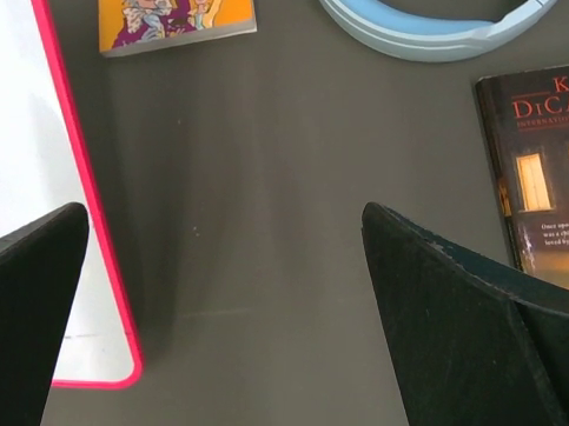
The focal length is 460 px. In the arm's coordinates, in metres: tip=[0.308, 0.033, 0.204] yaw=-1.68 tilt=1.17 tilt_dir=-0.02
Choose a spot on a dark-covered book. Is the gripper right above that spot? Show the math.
Dark-covered book: at (546, 117)
Where the gripper would land: (278, 251)
Error right in the image ~ 0.178 m
Error up in the image ~ 0.083 m
Image right, in the arm's axes = (cos(yaw), sin(yaw)) = (cos(-1.68), sin(-1.68)) = (-0.109, -0.994)
Image up, in the arm's axes = (-sin(yaw), cos(yaw)) = (0.994, -0.109)
Move = error right * image right + error up * image up = 0.178 * (-0.109, -0.994) + 0.083 * (0.994, -0.109) = (0.063, -0.186) m
Goal = tip + move = (0.308, 0.033) + (0.063, -0.186) = (0.371, -0.153) m
Length of the move = sqrt(0.063**2 + (-0.186)**2) = 0.196 m
Lined up (within 0.02 m)? 0.196 >= 0.02, so no
